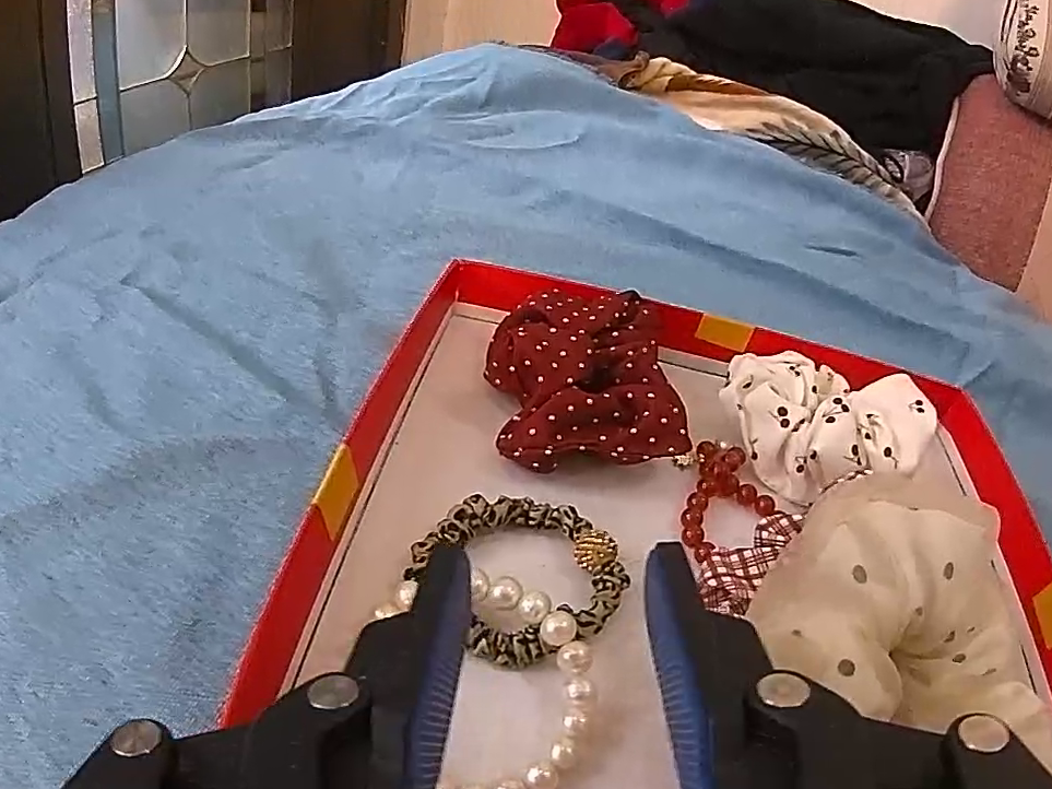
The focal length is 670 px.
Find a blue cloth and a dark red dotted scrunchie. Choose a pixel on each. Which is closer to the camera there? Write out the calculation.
Blue cloth: at (52, 459), depth ≈ 19.8 cm
Dark red dotted scrunchie: at (580, 365), depth ≈ 23.7 cm
Compare the depths: 19.8 < 23.7
Closer: blue cloth
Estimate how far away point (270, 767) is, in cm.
6.1
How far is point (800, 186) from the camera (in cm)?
53.5
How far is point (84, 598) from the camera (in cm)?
16.3
